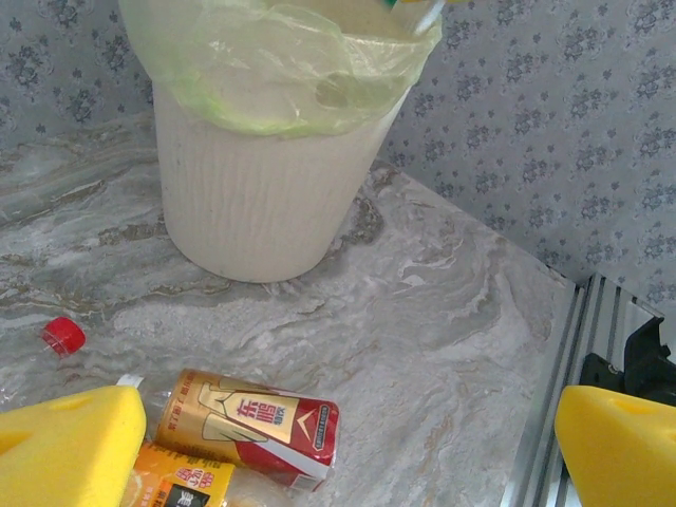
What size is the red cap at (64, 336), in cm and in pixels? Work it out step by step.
Actual size: about 3.1 cm
Edge pixels: (50, 322), (77, 349)
Size in pixels = sqrt((77 - 50)^2 + (349 - 322)^2) = 38 px
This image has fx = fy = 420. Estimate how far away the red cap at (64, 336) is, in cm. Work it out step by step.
Depth = focal length * actual size / size in pixels = 420 * 3.1 / 38 = 34.3 cm
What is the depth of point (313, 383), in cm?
42.9
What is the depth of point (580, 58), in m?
0.609
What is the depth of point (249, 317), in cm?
45.9
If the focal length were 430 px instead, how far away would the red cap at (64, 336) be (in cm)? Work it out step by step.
Depth = focal length * actual size / size in pixels = 430 * 3.1 / 38 = 35.1 cm
